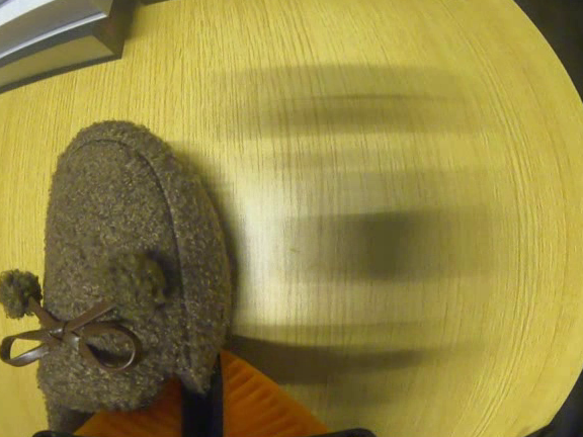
Distance, the light wood-grain tabletop at (360, 183) to the spot at (453, 88)? Answer in centimetres. No need to be exact.
Answer: approximately 10 centimeters
From this vantage point, how far off is the light wood-grain tabletop at (360, 183)? Answer in centimetres. No need to be exact.
Answer: approximately 18 centimeters
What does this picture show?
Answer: A fuzzy brown slipper-like item with a bow and pom-poms lies on a light wood-grain surface, with orange gripper parts at the bottom edge and part of a grey object in the top left corner.
Estimate how far the spot at (459, 71) lies from the spot at (87, 118) in the physical scene. Answer in centimetres. No need to be exact.
Answer: approximately 26 centimeters
Under 33 centimeters from the camera, the spot at (345, 284)?
Answer: yes
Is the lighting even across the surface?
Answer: No, there's a bright glare patch and dark shadows.
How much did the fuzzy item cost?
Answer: Can't tell from the photo.
